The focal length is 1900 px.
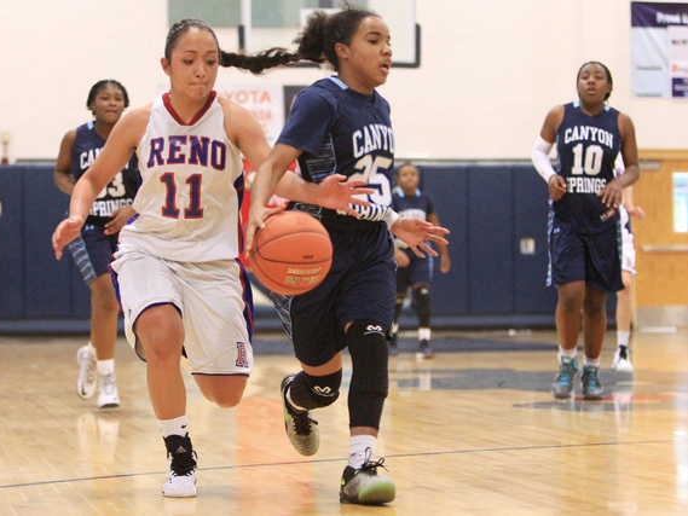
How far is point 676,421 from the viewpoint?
10.1m

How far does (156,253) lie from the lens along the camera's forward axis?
23.4 feet

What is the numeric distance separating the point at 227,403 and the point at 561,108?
5.09 meters

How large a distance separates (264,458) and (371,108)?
1.90 m

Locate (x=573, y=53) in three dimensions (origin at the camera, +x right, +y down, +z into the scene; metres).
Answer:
(3.11, -2.77, 25.71)

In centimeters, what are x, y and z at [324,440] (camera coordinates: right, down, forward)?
(-10, 90, 933)

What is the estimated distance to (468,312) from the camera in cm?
2515

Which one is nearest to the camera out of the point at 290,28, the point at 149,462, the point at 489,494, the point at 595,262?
the point at 489,494

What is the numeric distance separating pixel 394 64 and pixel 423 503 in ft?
57.0

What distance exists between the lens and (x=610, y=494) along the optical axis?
21.6ft

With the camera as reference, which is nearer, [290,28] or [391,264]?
[391,264]

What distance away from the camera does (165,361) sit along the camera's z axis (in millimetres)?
6774

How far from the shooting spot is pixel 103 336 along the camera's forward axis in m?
11.6

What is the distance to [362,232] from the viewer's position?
7.14m

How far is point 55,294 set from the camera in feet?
78.2

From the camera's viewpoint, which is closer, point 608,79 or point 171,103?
point 171,103

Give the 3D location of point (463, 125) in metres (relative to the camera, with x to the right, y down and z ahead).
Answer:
(1.62, -1.80, 25.71)

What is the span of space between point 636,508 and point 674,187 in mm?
20198

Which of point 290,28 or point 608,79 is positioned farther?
point 290,28

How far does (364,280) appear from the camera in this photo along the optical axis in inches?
274

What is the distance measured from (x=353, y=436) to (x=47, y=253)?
17.5m

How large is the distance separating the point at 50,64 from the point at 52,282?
2.83 m

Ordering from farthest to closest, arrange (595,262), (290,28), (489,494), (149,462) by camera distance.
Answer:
(290,28) > (595,262) > (149,462) > (489,494)
